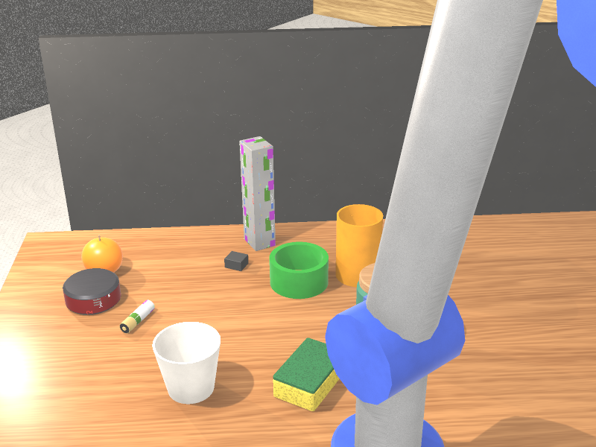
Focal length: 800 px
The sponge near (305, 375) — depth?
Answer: Approximately 103.4 cm.
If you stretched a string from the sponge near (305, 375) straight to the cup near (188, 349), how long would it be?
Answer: Approximately 16.7 cm.
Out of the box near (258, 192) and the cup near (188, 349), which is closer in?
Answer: The cup.
